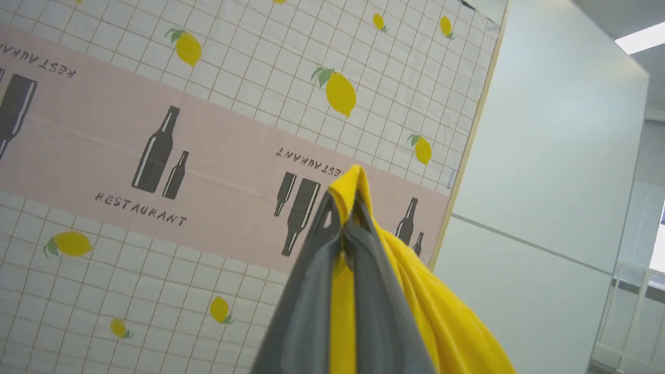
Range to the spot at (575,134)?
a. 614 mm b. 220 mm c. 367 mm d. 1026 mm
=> d
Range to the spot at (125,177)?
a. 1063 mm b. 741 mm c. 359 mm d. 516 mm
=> d
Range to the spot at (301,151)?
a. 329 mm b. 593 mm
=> b
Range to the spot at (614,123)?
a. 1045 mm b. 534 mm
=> a
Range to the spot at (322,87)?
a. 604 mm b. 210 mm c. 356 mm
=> a
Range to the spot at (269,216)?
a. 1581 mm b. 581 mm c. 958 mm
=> b
